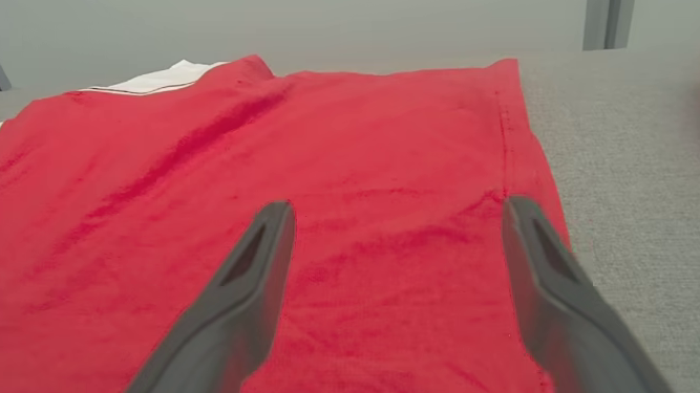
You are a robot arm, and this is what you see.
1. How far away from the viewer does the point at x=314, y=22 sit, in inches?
The depth is 30.4 inches.
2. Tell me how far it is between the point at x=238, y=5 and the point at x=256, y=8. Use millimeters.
My estimate is 27 millimeters.
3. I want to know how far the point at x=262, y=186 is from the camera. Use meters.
That's 0.307 meters.
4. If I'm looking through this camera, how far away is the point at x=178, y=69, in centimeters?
It's about 55.3 centimeters away.
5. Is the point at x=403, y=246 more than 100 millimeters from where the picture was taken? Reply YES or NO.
YES
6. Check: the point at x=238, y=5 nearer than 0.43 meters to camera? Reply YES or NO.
NO
